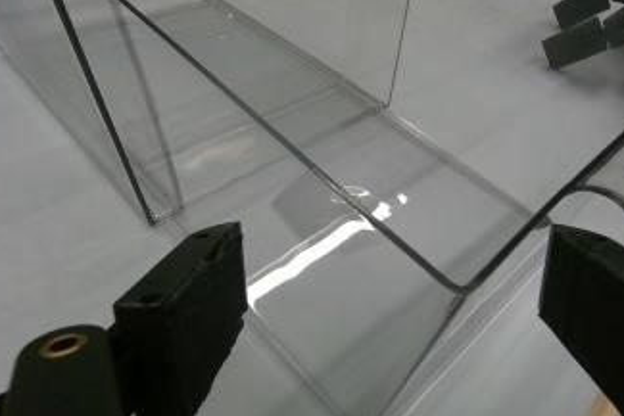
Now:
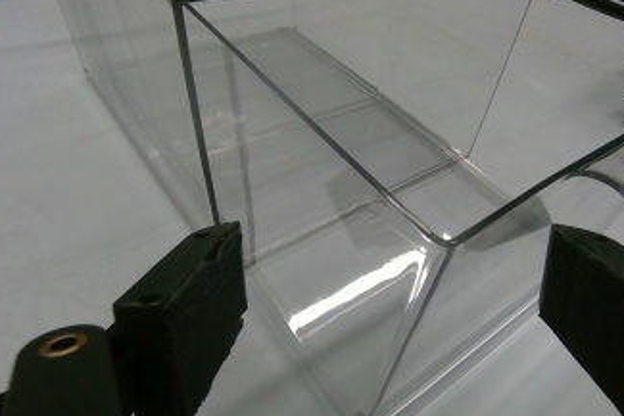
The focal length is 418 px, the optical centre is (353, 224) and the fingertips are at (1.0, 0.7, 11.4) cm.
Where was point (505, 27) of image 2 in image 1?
out of view
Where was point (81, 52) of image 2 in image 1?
out of view
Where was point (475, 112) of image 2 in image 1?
[388, 60]
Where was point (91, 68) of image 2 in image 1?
[4, 45]
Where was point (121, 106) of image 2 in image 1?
[38, 77]
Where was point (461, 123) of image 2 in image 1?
[382, 76]
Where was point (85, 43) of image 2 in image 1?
out of view
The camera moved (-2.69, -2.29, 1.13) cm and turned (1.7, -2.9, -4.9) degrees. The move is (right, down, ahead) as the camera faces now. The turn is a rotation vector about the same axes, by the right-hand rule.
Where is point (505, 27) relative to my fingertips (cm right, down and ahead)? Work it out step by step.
In image 1: out of view, so can't triangulate
Depth ≈ 19.4 cm
Right of the camera = (x - centre x) · depth / focal length = (505 - 353) · 19.4 / 418 = 7.1 cm
Down from the camera = (y - centre y) · depth / focal length = (27 - 224) · 19.4 / 418 = -9.1 cm
Offset = (right, down, depth) - fingertips = (7.1, -9.1, 19.4) - (1.0, 0.7, 11.4) = (6.1, -9.8, 8.0) cm
If I closed now, would that point be between the fingertips? no
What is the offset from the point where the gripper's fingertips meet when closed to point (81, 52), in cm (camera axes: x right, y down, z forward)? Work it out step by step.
In image 1: out of view, so can't triangulate
Depth ≈ 23.5 cm
Right of the camera ≈ -15.5 cm
Down from the camera ≈ -9.8 cm
Offset = (right, down, depth) - fingertips = (-15.5, -9.8, 23.5) - (1.0, 0.7, 11.4) = (-16.5, -10.5, 12.1) cm
If I closed now, would that point be between the fingertips? no
